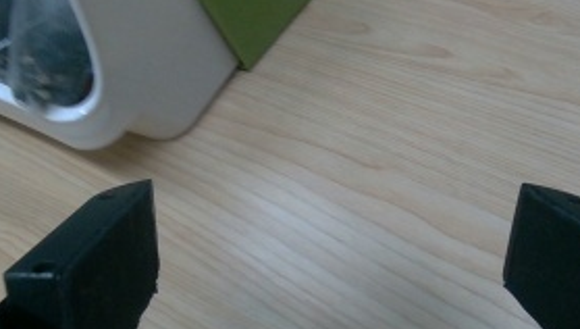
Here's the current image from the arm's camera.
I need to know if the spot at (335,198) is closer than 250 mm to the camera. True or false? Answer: True
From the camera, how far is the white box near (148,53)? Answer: I'd say 176 mm.
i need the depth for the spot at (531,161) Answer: Roughly 211 mm from the viewpoint.
